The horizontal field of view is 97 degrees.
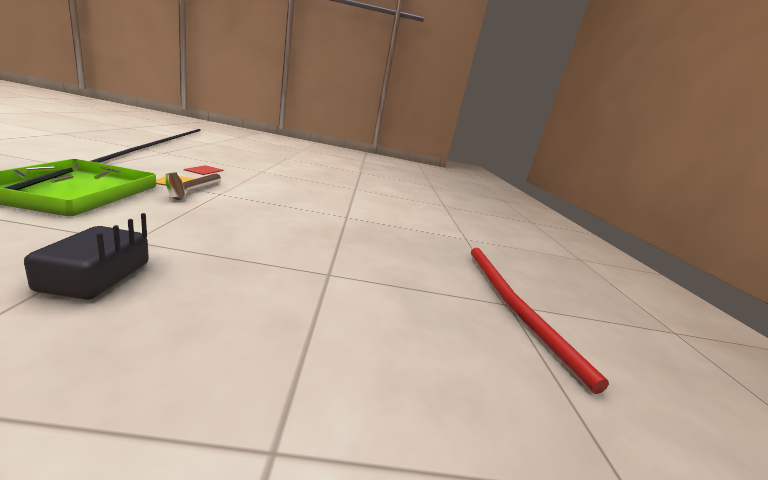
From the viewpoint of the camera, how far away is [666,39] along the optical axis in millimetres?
1455

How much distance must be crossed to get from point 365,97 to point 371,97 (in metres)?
0.038

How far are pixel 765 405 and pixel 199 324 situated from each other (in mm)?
811

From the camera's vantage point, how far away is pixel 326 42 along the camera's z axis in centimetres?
203.3

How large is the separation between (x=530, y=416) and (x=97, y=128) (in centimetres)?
175.3

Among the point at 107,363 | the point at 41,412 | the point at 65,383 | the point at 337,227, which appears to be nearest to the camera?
the point at 41,412

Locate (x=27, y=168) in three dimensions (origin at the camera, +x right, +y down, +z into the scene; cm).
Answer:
(-71.0, -14.2, 67.6)

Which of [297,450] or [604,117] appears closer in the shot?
[297,450]

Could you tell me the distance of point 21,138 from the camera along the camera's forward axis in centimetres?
102.6

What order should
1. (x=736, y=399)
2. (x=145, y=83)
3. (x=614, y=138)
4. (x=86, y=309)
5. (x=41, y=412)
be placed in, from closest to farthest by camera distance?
(x=41, y=412) → (x=86, y=309) → (x=736, y=399) → (x=614, y=138) → (x=145, y=83)

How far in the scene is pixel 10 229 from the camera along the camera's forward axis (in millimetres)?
547

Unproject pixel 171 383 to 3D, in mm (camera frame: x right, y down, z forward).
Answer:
(-214, 144, 341)

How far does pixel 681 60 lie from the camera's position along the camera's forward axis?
1362 mm

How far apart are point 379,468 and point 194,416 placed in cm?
17.6

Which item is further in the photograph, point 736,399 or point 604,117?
point 604,117

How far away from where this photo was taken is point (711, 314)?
2.593 ft

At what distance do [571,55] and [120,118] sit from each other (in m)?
2.629

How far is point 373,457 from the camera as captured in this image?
0.310 meters

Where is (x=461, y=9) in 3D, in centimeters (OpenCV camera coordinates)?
(45.2, -134.3, 197.7)

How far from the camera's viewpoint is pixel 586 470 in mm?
341

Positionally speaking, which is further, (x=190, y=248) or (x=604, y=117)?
(x=604, y=117)

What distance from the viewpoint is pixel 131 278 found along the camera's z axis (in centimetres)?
48.9

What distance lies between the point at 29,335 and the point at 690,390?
0.849 m
